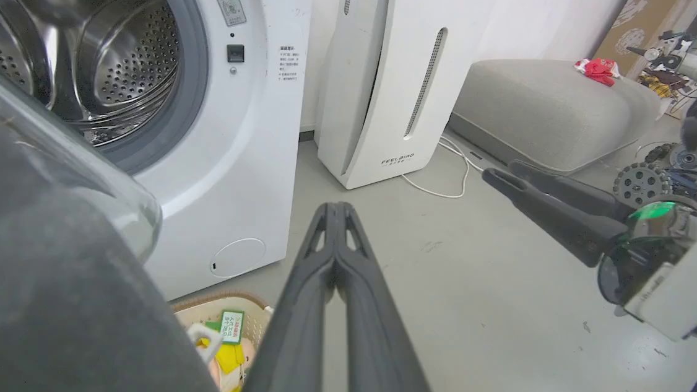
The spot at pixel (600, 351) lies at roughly 70.6 cm from the camera.
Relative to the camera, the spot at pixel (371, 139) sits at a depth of 86.4 cm.
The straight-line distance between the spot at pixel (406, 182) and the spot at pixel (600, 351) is 69.6 cm.
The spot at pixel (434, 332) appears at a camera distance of 67.0 cm.
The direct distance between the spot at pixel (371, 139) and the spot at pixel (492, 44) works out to 87.5 cm.
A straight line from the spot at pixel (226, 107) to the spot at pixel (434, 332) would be 61.2 cm long.
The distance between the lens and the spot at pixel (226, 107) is 42.5 cm.
